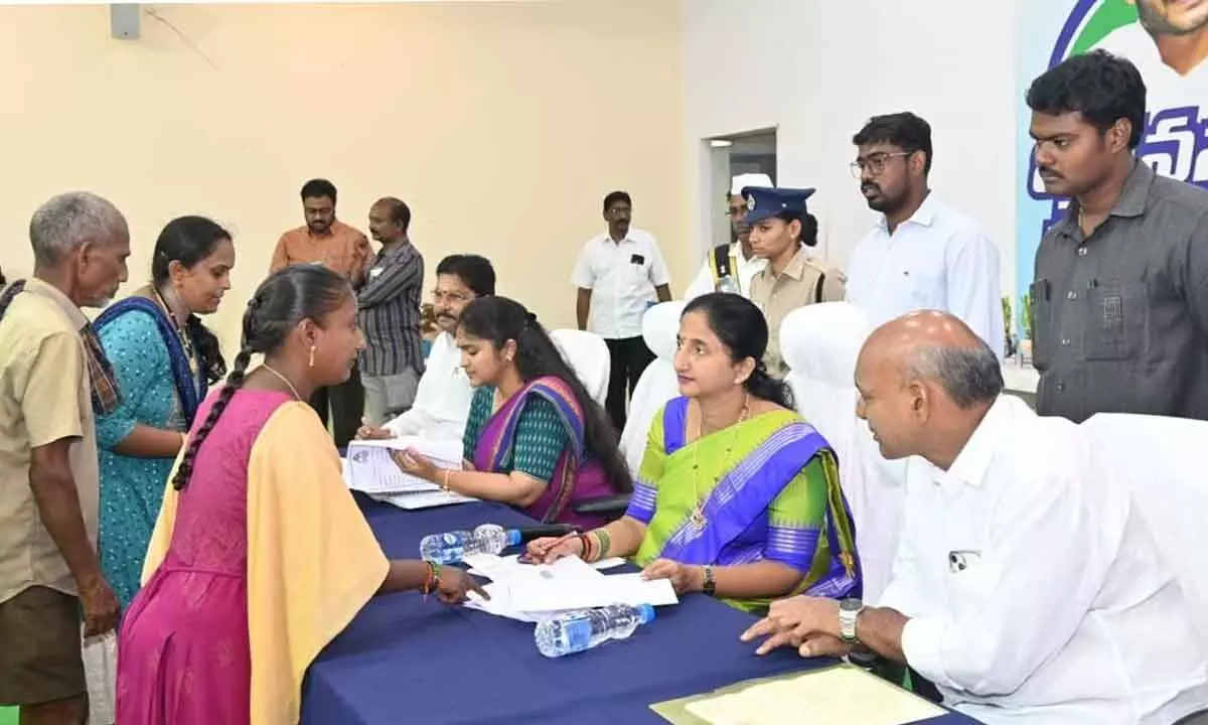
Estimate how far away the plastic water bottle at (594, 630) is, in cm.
157.3
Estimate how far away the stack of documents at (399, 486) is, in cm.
266.0
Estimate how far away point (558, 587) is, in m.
1.765
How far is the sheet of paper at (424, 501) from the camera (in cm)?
259.8
